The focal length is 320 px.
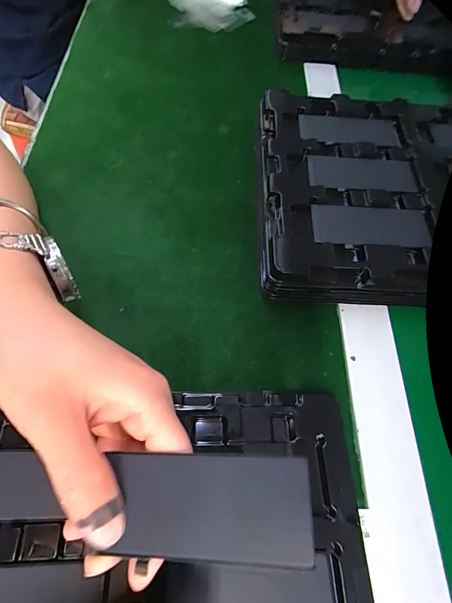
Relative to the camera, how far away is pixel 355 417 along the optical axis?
228 millimetres

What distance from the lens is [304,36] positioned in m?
0.391

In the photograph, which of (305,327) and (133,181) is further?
(133,181)

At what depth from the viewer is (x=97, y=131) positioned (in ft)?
1.093

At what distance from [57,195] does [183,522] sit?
28.2 centimetres

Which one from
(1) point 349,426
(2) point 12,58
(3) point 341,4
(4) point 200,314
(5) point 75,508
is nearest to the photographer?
(5) point 75,508

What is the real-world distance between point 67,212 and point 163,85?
199mm

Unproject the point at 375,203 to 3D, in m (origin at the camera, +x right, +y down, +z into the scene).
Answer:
(0.123, -0.080, 0.265)

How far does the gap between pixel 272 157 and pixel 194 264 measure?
115mm

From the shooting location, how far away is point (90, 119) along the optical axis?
33.6cm

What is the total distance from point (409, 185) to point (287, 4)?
1.139 ft

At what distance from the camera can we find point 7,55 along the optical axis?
0.587 m

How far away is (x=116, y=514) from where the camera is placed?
13.2 cm

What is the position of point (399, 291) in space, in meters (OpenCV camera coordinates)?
(0.130, -0.007, 0.242)

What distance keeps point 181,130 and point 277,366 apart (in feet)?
0.862

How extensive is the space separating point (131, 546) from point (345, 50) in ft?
1.758

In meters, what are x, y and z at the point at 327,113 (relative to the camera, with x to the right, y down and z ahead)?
(0.101, -0.187, 0.321)

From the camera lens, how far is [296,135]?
294 millimetres

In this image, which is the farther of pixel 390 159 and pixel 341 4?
pixel 341 4

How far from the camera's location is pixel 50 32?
55.5 centimetres

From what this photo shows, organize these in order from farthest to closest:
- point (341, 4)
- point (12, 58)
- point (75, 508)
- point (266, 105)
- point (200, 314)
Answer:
point (12, 58) → point (341, 4) → point (266, 105) → point (200, 314) → point (75, 508)

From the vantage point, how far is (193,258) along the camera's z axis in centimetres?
27.8

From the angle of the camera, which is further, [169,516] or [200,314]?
[200,314]
